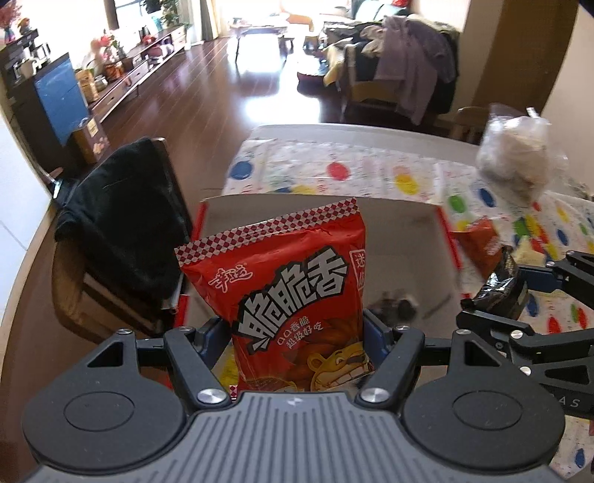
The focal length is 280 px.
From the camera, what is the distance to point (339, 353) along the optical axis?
0.135 meters

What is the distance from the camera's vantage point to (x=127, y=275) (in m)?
0.485

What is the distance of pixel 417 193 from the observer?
461 mm

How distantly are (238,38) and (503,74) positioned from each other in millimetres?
2731

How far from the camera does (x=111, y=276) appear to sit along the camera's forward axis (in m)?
0.463

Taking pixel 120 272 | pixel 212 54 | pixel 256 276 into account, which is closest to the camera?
pixel 256 276

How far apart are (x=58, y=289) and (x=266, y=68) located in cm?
311.2

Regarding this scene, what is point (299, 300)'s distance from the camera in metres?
0.131

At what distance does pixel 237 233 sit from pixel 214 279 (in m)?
0.026

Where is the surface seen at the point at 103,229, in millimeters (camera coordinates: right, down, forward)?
(-346, -33, 416)

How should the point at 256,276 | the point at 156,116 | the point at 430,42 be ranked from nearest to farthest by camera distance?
the point at 256,276, the point at 430,42, the point at 156,116

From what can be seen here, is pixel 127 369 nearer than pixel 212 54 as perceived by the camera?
Yes

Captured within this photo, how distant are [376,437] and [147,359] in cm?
8.0

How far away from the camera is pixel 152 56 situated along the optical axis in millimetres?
2391

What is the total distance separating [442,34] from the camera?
50.96 inches

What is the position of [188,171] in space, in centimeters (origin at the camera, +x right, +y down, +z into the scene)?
(-67.3, -48.5, 162.7)

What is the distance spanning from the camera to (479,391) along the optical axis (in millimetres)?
52

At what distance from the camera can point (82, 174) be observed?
1.571 meters

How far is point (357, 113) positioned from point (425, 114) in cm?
52.2

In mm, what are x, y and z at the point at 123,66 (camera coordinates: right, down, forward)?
(-1693, -1791, 1924)

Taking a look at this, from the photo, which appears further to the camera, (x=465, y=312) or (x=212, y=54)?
(x=212, y=54)

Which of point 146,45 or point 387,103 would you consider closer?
point 387,103

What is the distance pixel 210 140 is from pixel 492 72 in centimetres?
230.8
